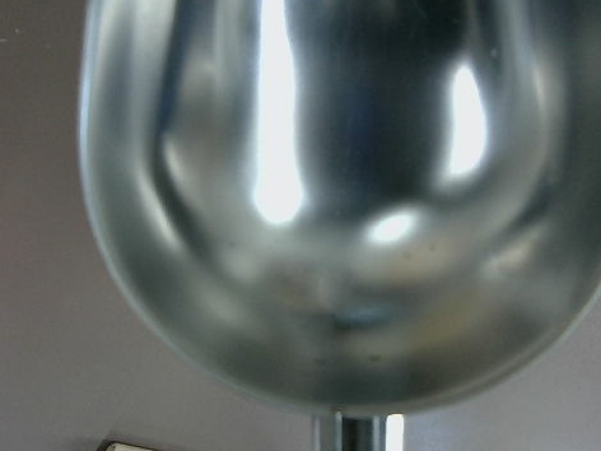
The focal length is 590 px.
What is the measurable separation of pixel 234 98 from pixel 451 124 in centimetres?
4.0

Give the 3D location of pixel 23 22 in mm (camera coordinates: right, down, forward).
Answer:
(-119, -88, 253)

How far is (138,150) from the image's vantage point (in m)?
0.106

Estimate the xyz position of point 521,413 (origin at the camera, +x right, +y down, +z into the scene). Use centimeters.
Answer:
(18.4, 15.6, 49.0)

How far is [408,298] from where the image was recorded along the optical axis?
9.3cm

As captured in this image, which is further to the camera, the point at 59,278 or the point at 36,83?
the point at 59,278

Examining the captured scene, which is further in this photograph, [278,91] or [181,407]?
[181,407]

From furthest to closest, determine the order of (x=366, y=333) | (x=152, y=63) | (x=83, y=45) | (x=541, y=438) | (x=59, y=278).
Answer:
(x=541, y=438) > (x=59, y=278) > (x=83, y=45) > (x=152, y=63) > (x=366, y=333)

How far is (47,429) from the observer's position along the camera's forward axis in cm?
43.9

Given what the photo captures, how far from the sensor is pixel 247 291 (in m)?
0.093

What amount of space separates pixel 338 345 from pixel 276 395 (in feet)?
0.039

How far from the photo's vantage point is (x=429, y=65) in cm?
11.0

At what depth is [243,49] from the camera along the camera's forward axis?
105 mm

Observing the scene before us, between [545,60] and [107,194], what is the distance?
0.088 metres

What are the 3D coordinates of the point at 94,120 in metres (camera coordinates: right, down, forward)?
(-0.039, -0.020, 0.113)

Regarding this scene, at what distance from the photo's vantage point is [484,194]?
106 mm

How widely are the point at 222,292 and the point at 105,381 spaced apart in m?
0.353

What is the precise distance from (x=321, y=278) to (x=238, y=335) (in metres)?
0.016

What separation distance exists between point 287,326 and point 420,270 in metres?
0.024

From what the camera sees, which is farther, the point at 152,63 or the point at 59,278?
the point at 59,278

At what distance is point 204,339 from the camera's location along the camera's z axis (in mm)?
95

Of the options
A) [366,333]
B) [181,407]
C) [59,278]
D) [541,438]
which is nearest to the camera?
[366,333]

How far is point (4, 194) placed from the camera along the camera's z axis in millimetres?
307
